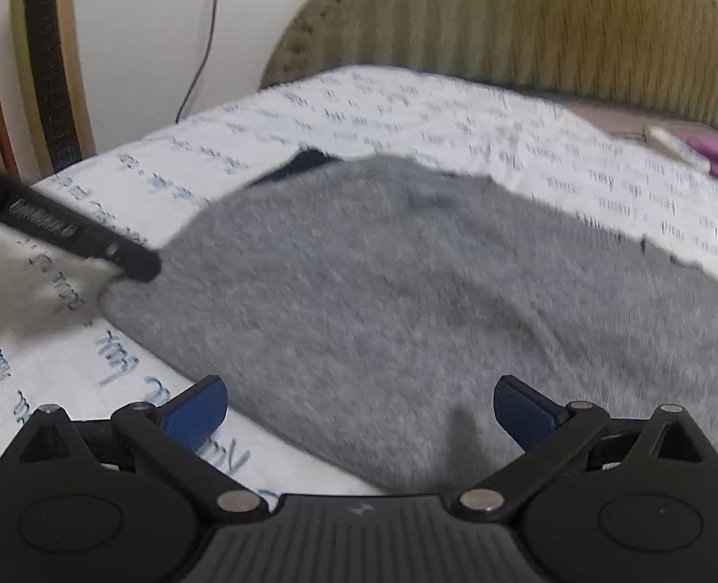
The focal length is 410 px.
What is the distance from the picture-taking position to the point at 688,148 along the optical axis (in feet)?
2.313

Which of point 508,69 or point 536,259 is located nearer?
point 536,259

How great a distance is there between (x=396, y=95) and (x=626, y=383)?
55.9 cm

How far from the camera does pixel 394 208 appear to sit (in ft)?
0.957

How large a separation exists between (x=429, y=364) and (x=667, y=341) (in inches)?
5.78

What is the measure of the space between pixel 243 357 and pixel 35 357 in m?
0.128

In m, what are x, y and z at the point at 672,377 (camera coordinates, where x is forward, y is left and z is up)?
(0.179, -0.174, -0.049)

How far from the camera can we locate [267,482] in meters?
0.148

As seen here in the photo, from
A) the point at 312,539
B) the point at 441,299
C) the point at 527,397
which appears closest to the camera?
the point at 312,539

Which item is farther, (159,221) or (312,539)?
(159,221)

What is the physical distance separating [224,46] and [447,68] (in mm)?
538

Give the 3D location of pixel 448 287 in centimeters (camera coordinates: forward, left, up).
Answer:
(22.5, -4.9, 0.2)

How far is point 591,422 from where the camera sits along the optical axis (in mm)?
80

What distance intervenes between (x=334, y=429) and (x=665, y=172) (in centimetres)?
58.0

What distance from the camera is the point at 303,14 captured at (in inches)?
30.04

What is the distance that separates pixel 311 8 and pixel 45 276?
817 mm

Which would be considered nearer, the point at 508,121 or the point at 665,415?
the point at 665,415

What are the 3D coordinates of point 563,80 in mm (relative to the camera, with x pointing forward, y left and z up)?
(964, -579, 595)

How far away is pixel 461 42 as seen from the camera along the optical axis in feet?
2.819

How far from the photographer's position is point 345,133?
0.453 meters

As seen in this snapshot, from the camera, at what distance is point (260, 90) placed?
0.884m

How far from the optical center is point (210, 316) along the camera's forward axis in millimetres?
213

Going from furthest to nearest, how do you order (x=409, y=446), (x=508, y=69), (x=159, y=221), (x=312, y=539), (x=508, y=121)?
(x=508, y=69) > (x=508, y=121) > (x=159, y=221) > (x=409, y=446) > (x=312, y=539)
